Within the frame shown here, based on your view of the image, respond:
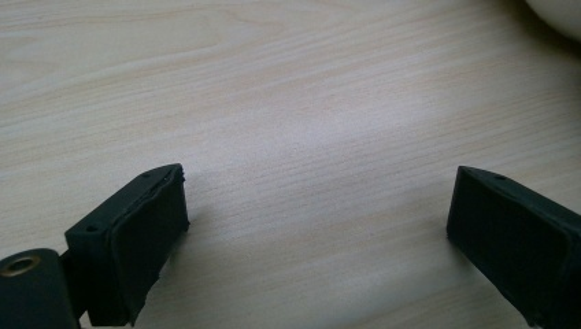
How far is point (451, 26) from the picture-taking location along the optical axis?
5.69 inches

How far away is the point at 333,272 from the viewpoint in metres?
0.093

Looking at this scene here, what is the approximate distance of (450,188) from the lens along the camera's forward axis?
0.105m

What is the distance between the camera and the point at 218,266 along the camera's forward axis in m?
0.094

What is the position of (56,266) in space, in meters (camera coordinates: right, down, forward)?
(-0.043, 0.019, 0.054)

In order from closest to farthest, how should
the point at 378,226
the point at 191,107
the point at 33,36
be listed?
the point at 378,226, the point at 191,107, the point at 33,36

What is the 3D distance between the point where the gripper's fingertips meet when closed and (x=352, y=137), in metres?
0.023

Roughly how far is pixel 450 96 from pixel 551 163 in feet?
0.143

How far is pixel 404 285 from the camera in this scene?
91mm

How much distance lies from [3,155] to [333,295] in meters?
0.132

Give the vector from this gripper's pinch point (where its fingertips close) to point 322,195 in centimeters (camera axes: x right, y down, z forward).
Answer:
(0.2, 0.3, -0.9)

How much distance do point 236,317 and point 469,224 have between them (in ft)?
0.233

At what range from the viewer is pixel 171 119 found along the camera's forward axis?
4.71 inches

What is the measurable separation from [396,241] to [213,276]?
60 mm

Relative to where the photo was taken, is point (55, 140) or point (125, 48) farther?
point (125, 48)

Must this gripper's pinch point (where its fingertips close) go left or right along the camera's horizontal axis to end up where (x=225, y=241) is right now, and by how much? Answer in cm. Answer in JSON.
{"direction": "left", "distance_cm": 3.1}

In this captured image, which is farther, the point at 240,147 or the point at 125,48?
the point at 125,48

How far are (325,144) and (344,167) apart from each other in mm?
12

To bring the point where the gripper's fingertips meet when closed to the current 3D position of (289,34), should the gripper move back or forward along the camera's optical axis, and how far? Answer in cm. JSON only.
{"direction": "forward", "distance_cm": 2.9}

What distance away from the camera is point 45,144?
0.115 meters

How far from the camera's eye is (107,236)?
0.058m

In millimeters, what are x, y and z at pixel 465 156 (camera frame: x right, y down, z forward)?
(65, -3, 111)

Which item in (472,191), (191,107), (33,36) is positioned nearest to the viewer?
(472,191)

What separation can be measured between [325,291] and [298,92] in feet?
0.255

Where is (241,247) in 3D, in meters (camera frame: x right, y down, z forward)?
(-0.016, 0.027, 0.097)

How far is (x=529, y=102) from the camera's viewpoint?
0.402 feet

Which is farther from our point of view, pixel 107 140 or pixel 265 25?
pixel 265 25
